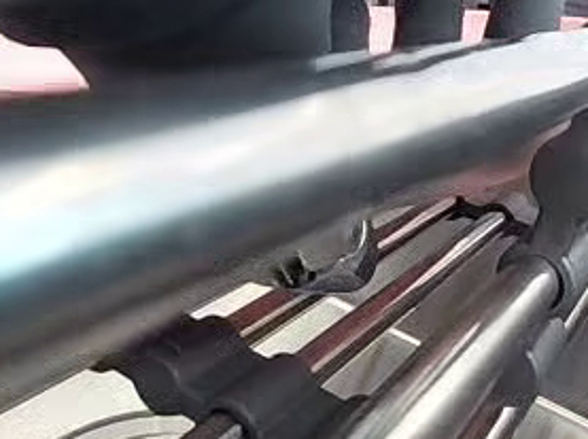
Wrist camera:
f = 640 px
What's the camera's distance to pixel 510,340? Approximately 8.6 cm.
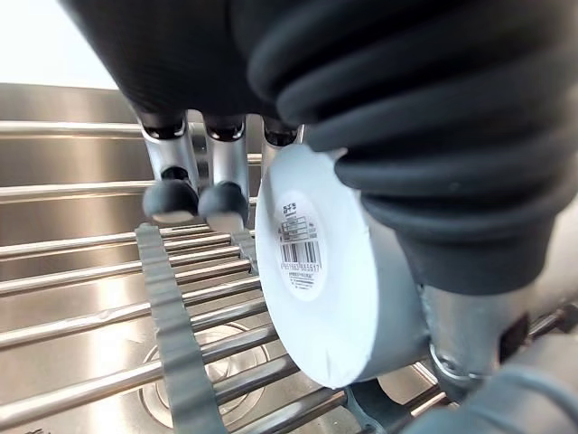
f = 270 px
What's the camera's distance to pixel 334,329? Approximately 8.5 cm.
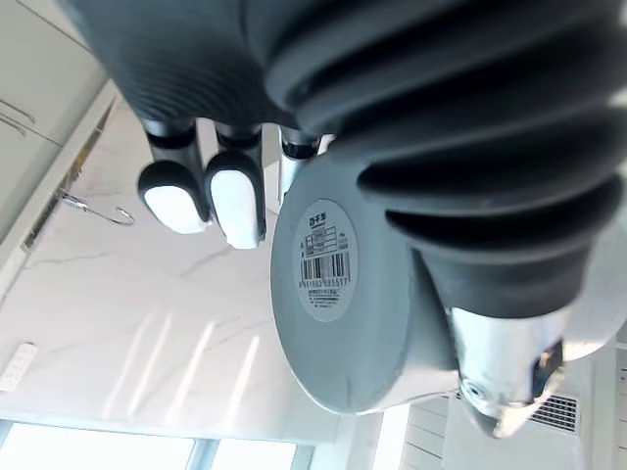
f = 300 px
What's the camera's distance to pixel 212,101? Approximately 7.2 cm.
